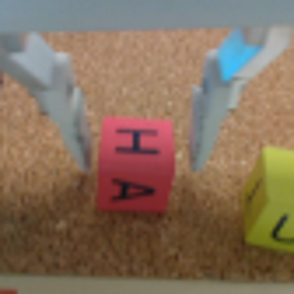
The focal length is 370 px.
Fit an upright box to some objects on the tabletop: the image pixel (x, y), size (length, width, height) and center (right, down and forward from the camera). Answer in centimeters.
red letter block: [138, 159]; [3.5, 3.3, 3.7]; [-0.7, 1.1, 19.0] cm

